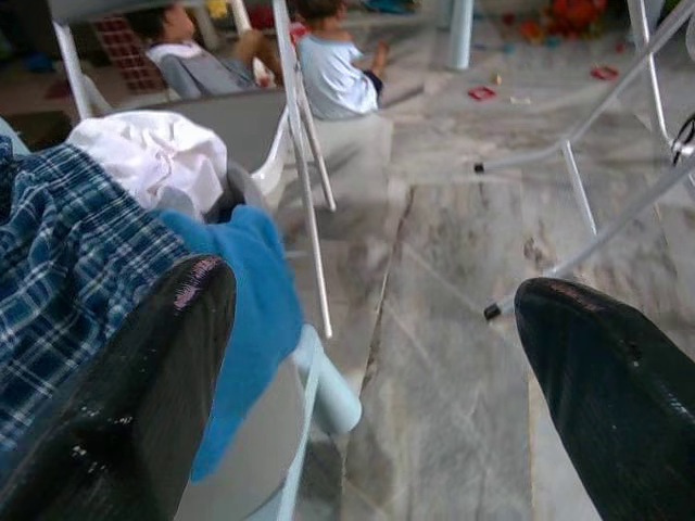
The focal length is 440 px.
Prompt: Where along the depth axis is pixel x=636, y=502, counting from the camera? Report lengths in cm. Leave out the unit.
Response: 6.5

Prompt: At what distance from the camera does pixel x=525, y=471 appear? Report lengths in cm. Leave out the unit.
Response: 73.9

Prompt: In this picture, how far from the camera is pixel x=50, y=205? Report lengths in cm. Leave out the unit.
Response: 22.4

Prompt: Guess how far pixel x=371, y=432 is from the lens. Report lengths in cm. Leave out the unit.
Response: 81.9

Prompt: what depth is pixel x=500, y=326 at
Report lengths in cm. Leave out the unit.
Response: 92.2

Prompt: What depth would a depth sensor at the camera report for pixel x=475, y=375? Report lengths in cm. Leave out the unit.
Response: 86.1

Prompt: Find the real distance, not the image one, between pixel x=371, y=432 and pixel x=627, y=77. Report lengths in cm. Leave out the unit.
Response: 88.0

